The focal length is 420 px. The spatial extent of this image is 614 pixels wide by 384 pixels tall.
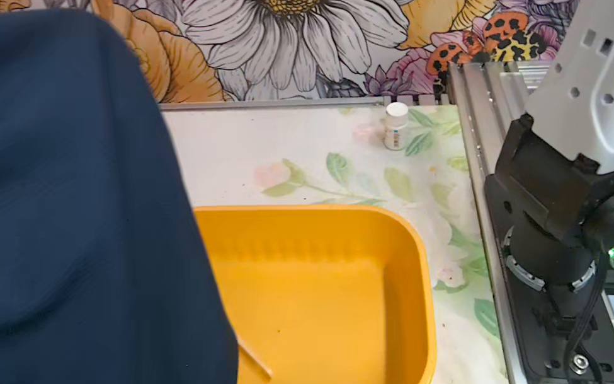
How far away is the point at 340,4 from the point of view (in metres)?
0.56

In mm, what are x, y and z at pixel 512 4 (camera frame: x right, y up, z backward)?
(262, 225, -537)

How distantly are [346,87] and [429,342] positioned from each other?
438mm

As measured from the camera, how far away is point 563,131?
266 millimetres

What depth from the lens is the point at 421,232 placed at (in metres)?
0.43

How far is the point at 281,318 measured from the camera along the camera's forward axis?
38.4 centimetres

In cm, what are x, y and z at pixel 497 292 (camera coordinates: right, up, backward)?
(16.9, -8.3, -37.9)

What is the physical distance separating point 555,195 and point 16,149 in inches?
11.69

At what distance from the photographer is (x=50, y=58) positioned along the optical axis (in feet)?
0.39

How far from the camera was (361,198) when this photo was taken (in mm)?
471

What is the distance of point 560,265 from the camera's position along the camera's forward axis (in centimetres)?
34.2

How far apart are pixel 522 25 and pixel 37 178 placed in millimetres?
605

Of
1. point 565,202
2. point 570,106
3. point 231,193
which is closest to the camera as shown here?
point 570,106

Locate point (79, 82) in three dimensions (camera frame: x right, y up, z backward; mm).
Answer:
(-66, 30, -121)

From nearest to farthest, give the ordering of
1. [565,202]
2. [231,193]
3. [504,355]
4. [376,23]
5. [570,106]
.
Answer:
[570,106] < [565,202] < [504,355] < [231,193] < [376,23]

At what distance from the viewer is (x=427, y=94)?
0.64 meters

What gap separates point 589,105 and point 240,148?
39.4cm

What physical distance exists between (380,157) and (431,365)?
270mm

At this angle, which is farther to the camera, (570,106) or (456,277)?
(456,277)

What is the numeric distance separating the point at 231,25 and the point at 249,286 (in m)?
0.37

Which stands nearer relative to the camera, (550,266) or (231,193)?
(550,266)

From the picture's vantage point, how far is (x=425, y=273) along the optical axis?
0.32 metres
